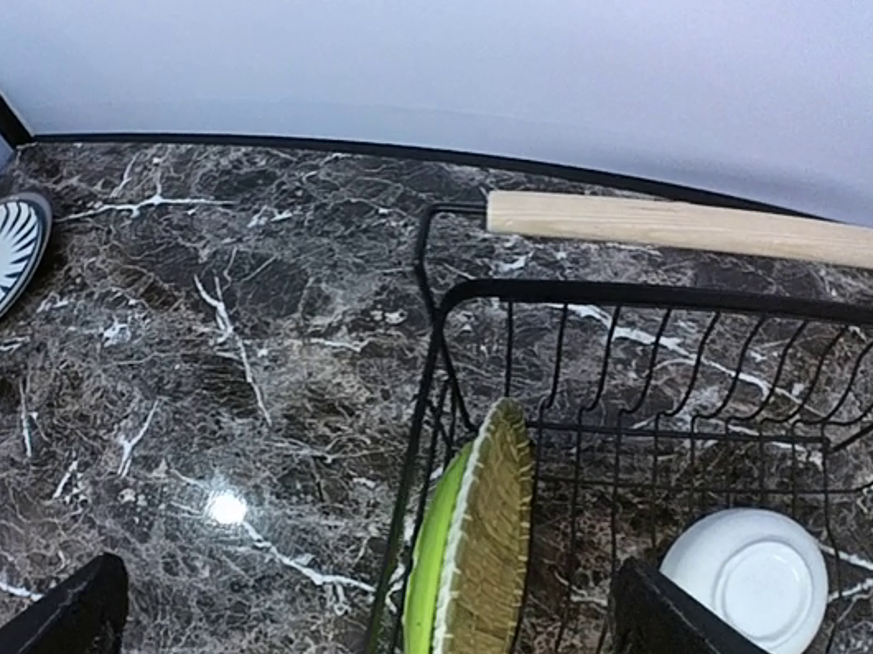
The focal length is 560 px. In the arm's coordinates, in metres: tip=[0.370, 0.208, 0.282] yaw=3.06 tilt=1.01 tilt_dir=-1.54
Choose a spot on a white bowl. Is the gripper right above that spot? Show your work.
White bowl: pixel (751, 565)
Spot straight below the gripper: (428, 613)
Offset right in the picture ~ 0.168 m
Offset up in the picture ~ 0.003 m
Picture right, in the arm's axes = (cos(yaw), sin(yaw)) = (cos(3.06), sin(3.06)) = (-0.997, 0.082)
Picture up, in the arm's axes = (-sin(yaw), cos(yaw)) = (-0.082, -0.997)
Move = offset right * picture right + offset up * picture up = 0.168 * (-0.997, 0.082) + 0.003 * (-0.082, -0.997) = (-0.168, 0.011) m
Target = tip + move = (0.370, 0.208) + (-0.168, 0.011) = (0.202, 0.219) m
Distance to move = sqrt((-0.168)**2 + 0.011**2) = 0.168 m
Lined up (within 0.02 m)? 0.168 >= 0.02, so no
